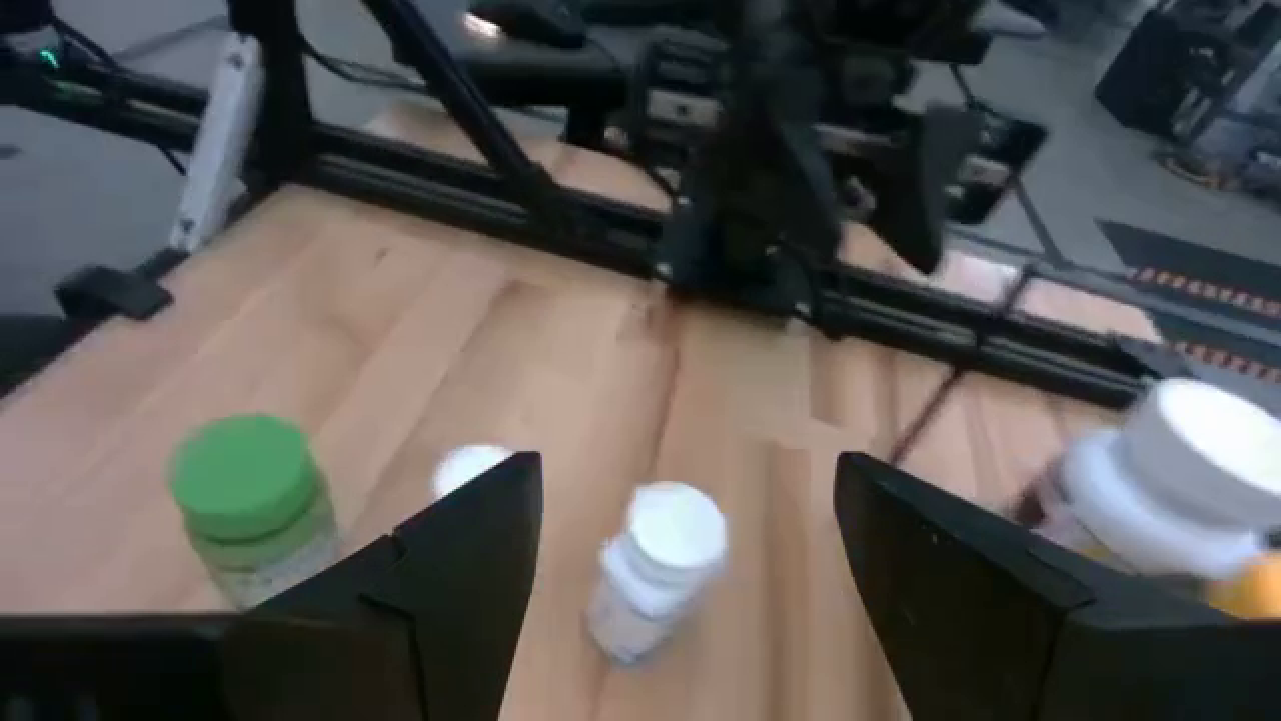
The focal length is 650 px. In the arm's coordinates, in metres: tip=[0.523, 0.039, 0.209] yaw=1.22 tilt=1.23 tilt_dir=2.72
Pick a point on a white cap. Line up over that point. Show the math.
White cap: at (1197, 433)
Where the gripper would land: below the image
Offset right in the image ≈ 0.180 m
Offset up in the image ≈ 0.072 m
Image right, in the arm's axes = (cos(yaw), sin(yaw)) = (cos(1.22), sin(1.22)) = (0.344, 0.939)
Image up, in the arm's axes = (-sin(yaw), cos(yaw)) = (-0.939, 0.344)
Move = offset right · image right + offset up · image up = 0.180 · (0.344, 0.939) + 0.072 · (-0.939, 0.344) = (-0.006, 0.194) m
New position = tip + move = (0.523, 0.039) + (-0.006, 0.194) = (0.517, 0.233) m
Distance to move = √((-0.006)² + 0.194²) = 0.194 m
Lined up already (within 0.02 m)? 0.194 ≥ 0.02, so no
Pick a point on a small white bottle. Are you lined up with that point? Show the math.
Small white bottle: at (665, 557)
Where the gripper would land: below the image
Offset right in the image ≈ 0.024 m
Offset up in the image ≈ 0.067 m
Image right, in the arm's axes = (cos(yaw), sin(yaw)) = (cos(1.22), sin(1.22)) = (0.344, 0.939)
Image up, in the arm's axes = (-sin(yaw), cos(yaw)) = (-0.939, 0.344)
Move = offset right · image right + offset up · image up = 0.024 · (0.344, 0.939) + 0.067 · (-0.939, 0.344) = (-0.055, 0.046) m
New position = tip + move = (0.523, 0.039) + (-0.055, 0.046) = (0.468, 0.085) m
Distance to move = √((-0.055)² + 0.046²) = 0.072 m
Lined up (within 0.02 m)? 0.072 ≥ 0.02, so no
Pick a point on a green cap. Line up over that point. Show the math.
Green cap: at (247, 483)
Where the gripper would land: below the image
Offset right in the image ≈ -0.125 m
Offset up in the image ≈ 0.071 m
Image right, in the arm's axes = (cos(yaw), sin(yaw)) = (cos(1.22), sin(1.22)) = (0.344, 0.939)
Image up, in the arm's axes = (-sin(yaw), cos(yaw)) = (-0.939, 0.344)
Move = offset right · image right + offset up · image up = -0.125 · (0.344, 0.939) + 0.071 · (-0.939, 0.344) = (-0.110, -0.093) m
New position = tip + move = (0.523, 0.039) + (-0.110, -0.093) = (0.413, -0.054) m
Distance to move = √((-0.110)² + (-0.093)²) = 0.144 m
Lined up already (within 0.02 m)? 0.144 ≥ 0.02, so no
